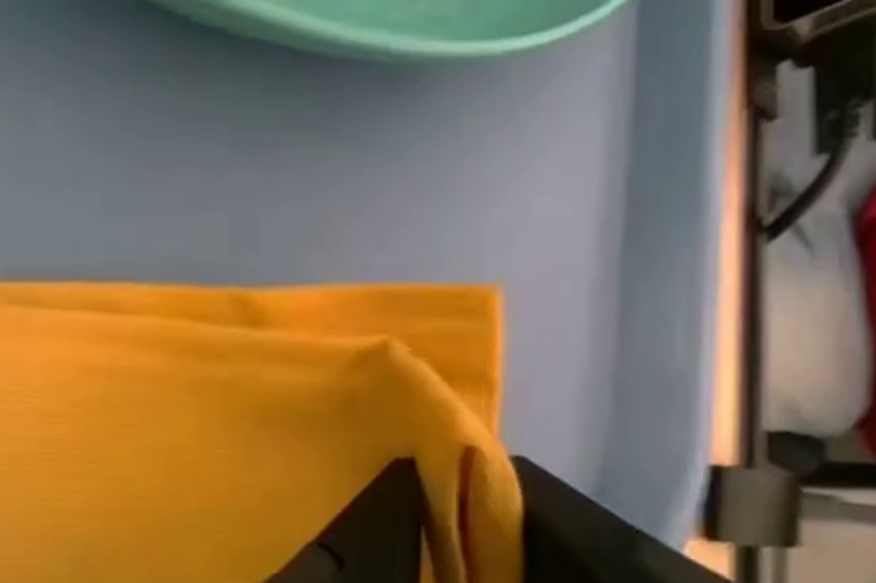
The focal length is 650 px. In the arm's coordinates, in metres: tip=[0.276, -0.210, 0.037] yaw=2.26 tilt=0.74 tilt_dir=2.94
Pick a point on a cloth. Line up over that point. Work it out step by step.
Cloth: at (470, 496)
Going straight down, the gripper lands at: (342, 466)
Gap right in the image: about -0.010 m (measured parallel to the ground, though from here the point appears right of the landing spot)
Gap up in the image: about -0.001 m
Image right, in the arm's axes = (cos(yaw), sin(yaw)) = (cos(2.26), sin(2.26)) = (-0.636, 0.772)
Image up, in the arm's axes = (-sin(yaw), cos(yaw)) = (-0.772, -0.636)
Move = gap right * image right + gap up * image up = -0.010 * (-0.636, 0.772) + (-0.001) * (-0.772, -0.636) = (0.007, -0.007) m
Goal = tip + move = (0.276, -0.210) + (0.007, -0.007) = (0.283, -0.217) m
Distance to move = sqrt(0.007^2 + (-0.007)^2) = 0.010 m
Already lined up (within 0.02 m)? 0.010 < 0.02, so yes
